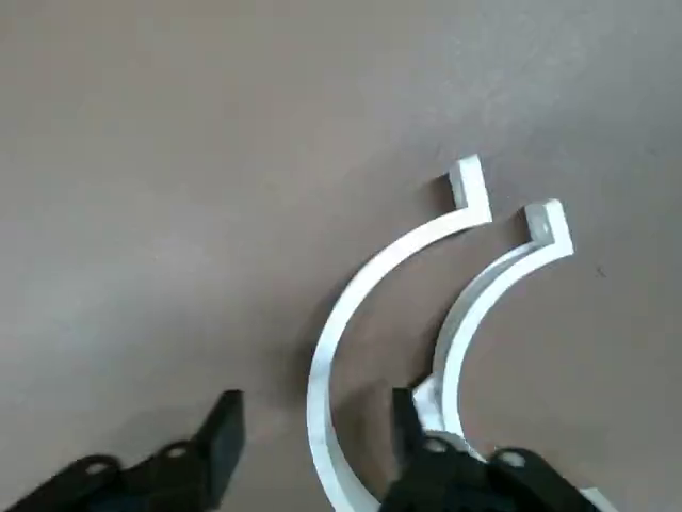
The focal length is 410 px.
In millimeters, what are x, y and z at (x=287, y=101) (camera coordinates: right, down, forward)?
(-24, -68, 178)

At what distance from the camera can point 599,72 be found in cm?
17.2

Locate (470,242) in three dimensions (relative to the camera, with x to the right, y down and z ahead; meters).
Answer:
(0.056, -0.007, 0.179)

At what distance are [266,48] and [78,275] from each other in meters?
0.13

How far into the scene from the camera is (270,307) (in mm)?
184

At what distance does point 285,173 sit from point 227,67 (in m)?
0.05

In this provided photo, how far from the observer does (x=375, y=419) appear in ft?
0.61

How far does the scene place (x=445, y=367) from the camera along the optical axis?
162mm

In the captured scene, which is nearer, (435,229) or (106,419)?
(435,229)

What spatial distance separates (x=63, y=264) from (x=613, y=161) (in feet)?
0.81

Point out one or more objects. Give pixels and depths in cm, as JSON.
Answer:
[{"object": "small PVC pipe clamp", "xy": [480, 305], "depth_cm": 16.2}]

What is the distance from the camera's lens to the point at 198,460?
107 mm

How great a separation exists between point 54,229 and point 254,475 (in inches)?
5.69

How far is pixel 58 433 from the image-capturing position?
19.2cm

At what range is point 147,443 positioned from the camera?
19.0cm

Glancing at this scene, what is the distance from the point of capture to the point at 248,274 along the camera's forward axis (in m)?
0.18
